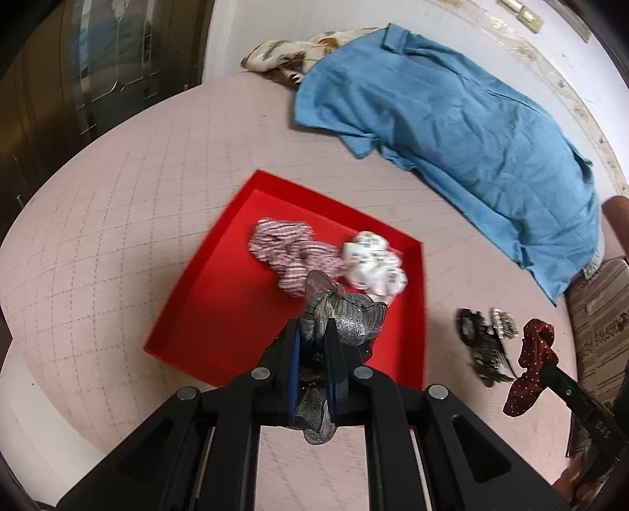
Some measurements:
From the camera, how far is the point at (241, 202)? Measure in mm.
265 millimeters
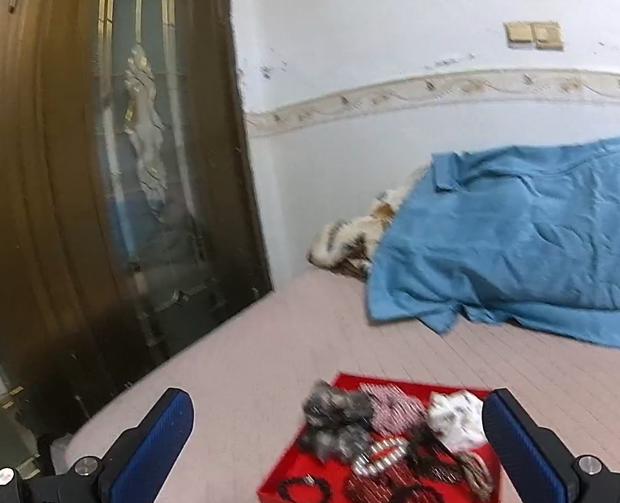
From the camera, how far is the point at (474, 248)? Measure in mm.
655 millimeters
